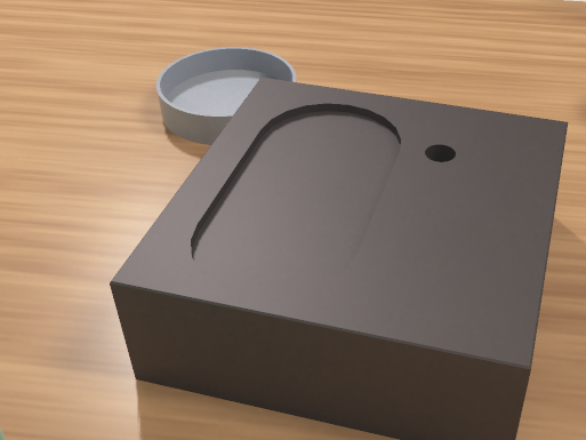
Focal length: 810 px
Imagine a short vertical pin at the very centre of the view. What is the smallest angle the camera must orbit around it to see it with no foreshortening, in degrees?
39
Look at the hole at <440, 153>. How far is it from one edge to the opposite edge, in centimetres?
1.0
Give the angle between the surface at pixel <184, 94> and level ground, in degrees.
0
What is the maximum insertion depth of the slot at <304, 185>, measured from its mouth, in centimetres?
0.3
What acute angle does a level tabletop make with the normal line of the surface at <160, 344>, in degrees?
0
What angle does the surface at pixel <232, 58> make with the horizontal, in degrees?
89
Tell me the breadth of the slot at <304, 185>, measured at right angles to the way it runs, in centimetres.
4.7
